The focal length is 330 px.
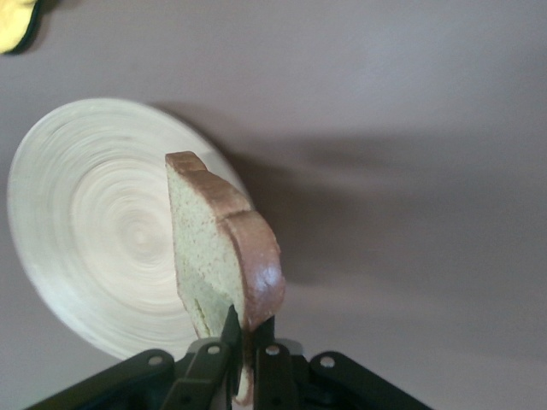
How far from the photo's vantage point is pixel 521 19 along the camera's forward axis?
231 mm

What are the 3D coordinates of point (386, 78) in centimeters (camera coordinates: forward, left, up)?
(26.4, -8.9, 10.3)

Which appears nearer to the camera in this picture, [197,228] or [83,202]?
[197,228]

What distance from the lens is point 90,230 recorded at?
0.37m

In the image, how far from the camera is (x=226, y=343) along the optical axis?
0.12 m

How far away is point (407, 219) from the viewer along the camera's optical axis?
292 millimetres

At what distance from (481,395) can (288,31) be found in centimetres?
38.7

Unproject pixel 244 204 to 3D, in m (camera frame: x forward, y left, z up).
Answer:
(0.162, 0.015, 0.001)

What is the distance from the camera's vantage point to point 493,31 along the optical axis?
237mm

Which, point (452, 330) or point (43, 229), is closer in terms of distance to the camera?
point (452, 330)

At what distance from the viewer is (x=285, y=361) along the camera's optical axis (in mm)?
111

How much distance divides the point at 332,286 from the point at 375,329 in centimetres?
6.2

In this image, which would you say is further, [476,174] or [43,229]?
[43,229]

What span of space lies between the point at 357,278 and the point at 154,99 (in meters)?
0.26

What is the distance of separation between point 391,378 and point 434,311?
0.09 meters

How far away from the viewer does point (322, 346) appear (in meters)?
0.35

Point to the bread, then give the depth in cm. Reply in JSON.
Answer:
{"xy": [220, 248], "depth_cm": 15.2}

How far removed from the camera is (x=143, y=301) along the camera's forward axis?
14.90 inches
